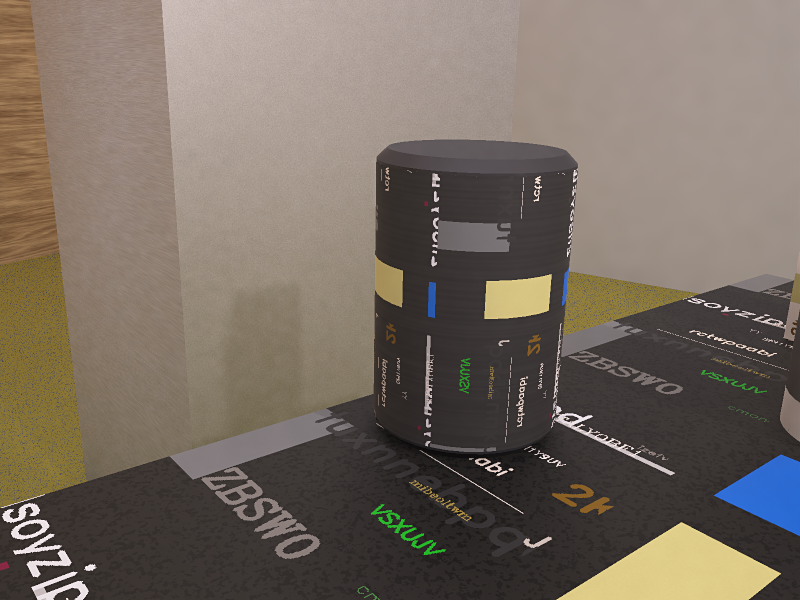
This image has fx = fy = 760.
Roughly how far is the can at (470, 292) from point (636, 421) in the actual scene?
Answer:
About 4.2 inches
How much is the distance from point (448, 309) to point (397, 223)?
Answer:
About 1.4 inches
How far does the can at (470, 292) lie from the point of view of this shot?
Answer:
About 10.2 inches
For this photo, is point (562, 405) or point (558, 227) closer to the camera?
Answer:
Point (558, 227)
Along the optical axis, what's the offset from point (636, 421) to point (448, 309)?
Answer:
About -2.1 inches
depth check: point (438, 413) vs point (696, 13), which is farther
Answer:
Point (696, 13)
